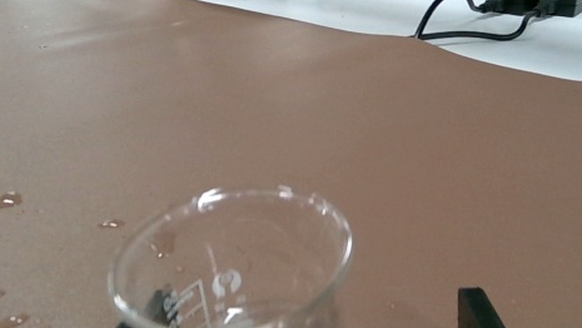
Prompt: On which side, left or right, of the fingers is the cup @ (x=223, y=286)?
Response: left

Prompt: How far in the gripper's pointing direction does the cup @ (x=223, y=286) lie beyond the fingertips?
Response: 17 mm

